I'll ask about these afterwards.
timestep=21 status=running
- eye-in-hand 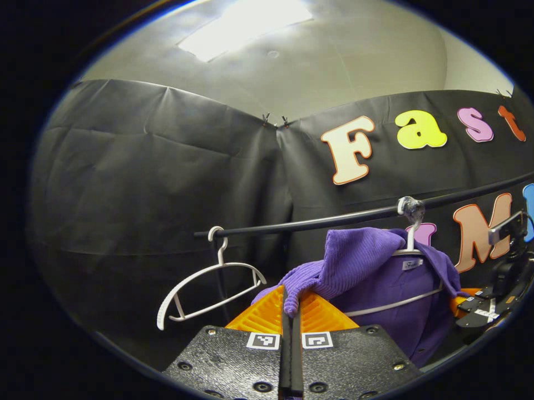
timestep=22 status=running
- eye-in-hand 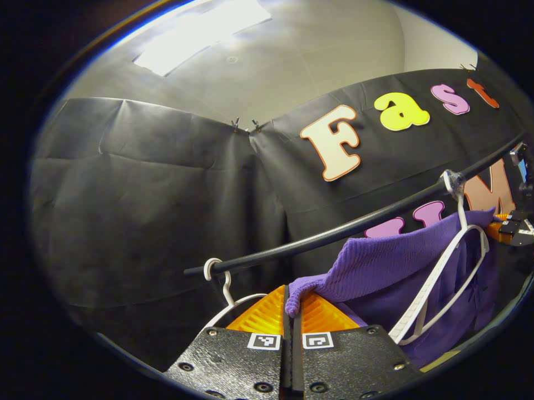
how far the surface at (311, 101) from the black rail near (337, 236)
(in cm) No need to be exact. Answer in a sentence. I'd say 81cm.
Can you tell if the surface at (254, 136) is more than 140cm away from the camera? No
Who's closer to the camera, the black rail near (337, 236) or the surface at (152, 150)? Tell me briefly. the black rail near (337, 236)
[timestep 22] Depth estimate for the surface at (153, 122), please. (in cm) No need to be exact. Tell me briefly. 43cm from the camera.
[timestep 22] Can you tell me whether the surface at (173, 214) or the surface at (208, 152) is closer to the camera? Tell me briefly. the surface at (173, 214)
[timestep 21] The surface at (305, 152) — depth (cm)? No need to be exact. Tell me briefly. Roughly 81cm from the viewpoint.
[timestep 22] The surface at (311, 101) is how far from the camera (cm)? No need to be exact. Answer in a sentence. The surface at (311, 101) sits about 71cm away.
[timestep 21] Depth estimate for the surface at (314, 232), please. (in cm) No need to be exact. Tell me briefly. Roughly 70cm.
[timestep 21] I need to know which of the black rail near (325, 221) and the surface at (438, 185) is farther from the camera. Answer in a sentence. The surface at (438, 185) is deeper.
